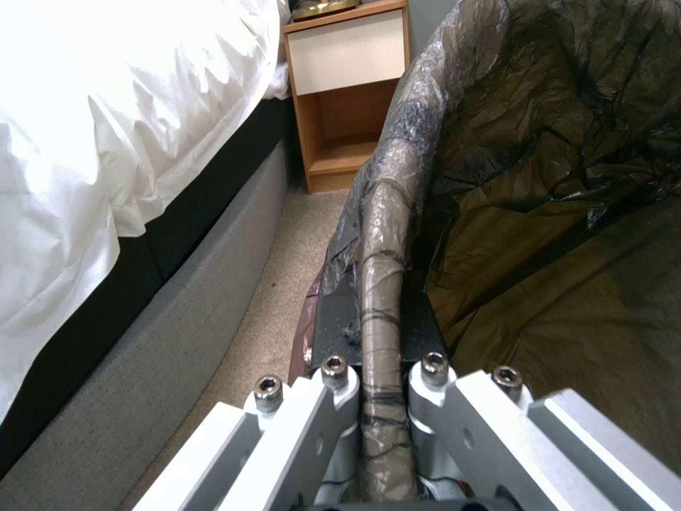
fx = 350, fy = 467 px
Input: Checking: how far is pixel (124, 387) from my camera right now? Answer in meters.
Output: roughly 0.507 m
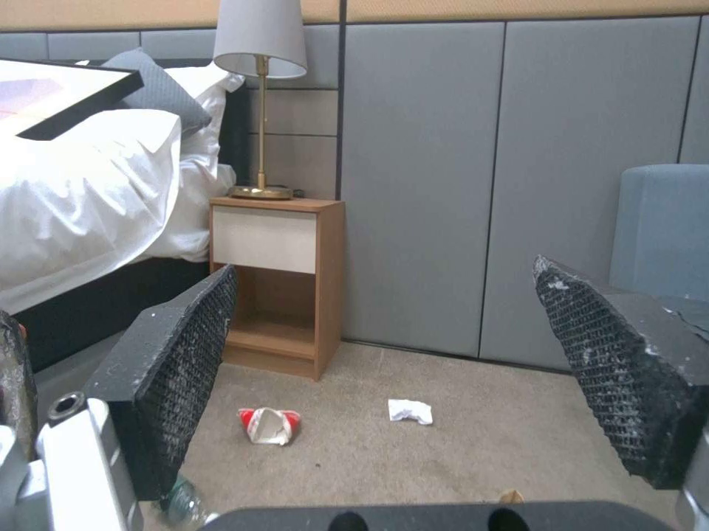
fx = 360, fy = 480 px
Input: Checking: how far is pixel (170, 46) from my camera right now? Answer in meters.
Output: roughly 1.403 m
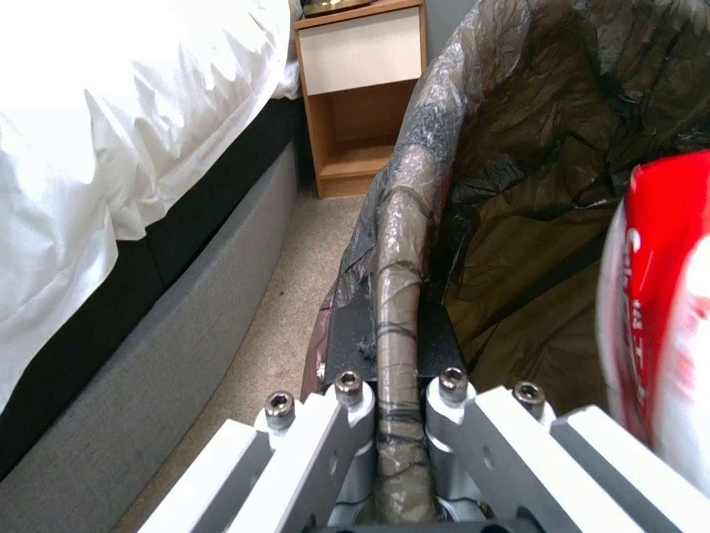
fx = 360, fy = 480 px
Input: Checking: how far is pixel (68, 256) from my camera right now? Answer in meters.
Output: roughly 0.350 m
